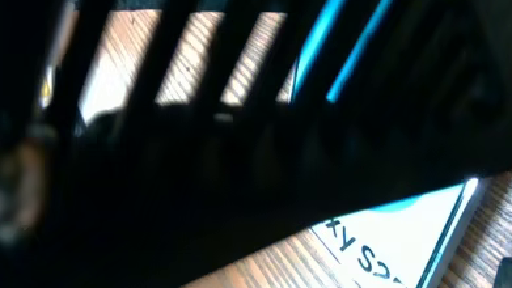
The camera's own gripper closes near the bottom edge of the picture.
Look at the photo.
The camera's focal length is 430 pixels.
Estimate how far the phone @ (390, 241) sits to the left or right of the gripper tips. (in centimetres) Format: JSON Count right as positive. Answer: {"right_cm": 2.8}
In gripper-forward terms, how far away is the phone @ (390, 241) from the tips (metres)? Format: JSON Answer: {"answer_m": 0.025}
